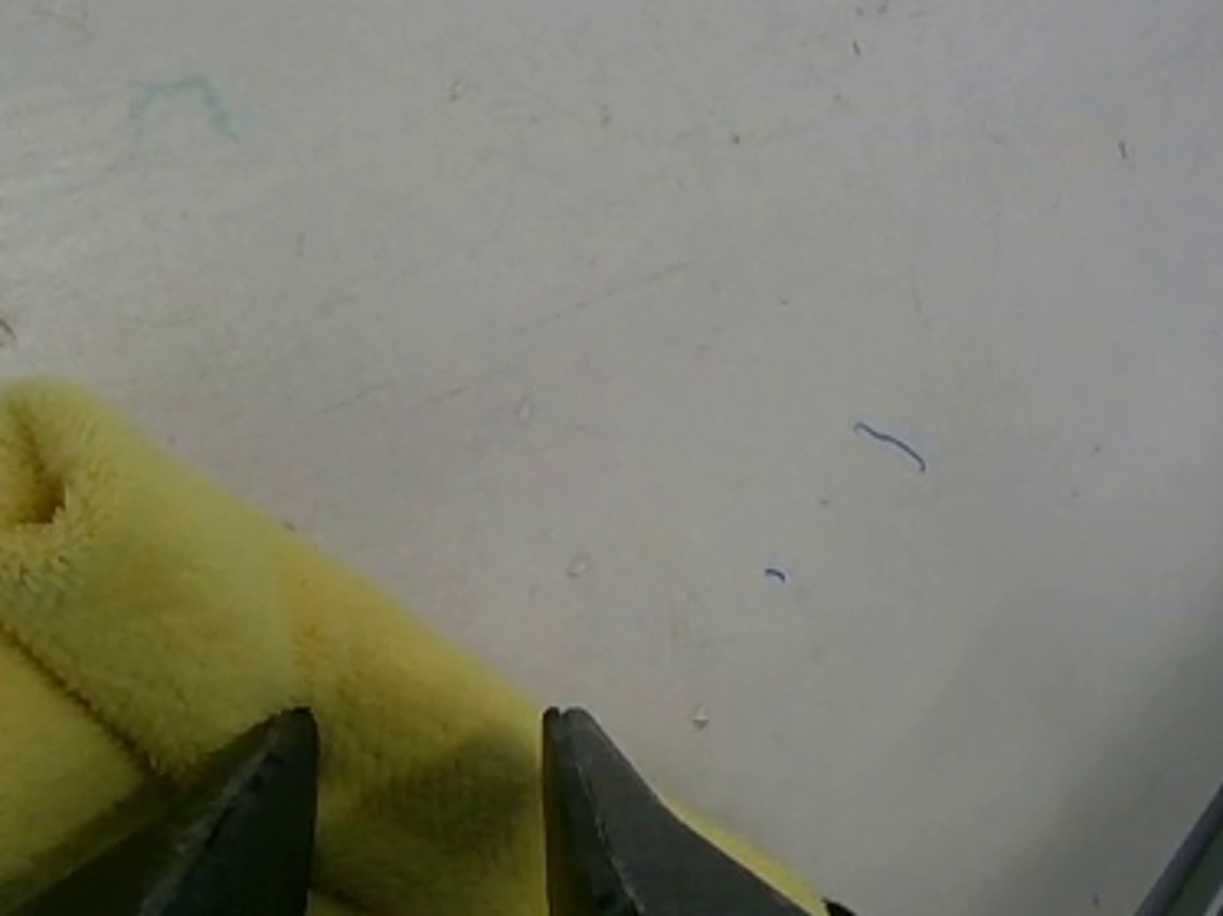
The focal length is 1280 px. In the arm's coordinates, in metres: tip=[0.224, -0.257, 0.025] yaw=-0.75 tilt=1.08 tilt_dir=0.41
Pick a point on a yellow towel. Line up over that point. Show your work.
Yellow towel: pixel (89, 616)
Spot straight below the gripper: (416, 730)
Gap right in the image ≈ -0.041 m
Gap up in the image ≈ 0.013 m
Image right, in the arm's axes = (cos(yaw), sin(yaw)) = (cos(-0.75), sin(-0.75)) = (0.732, -0.682)
Image up, in the arm's axes = (-sin(yaw), cos(yaw)) = (0.682, 0.732)
Move = gap right × image right + gap up × image up = -0.041 × (0.732, -0.682) + 0.013 × (0.682, 0.732) = (-0.021, 0.037) m
Target = tip + move = (0.224, -0.257) + (-0.021, 0.037) = (0.203, -0.220) m
Distance to move = √((-0.021)² + 0.037²) = 0.043 m
Lined up before the move (within 0.02 m)? 0.043 ≥ 0.02, so no
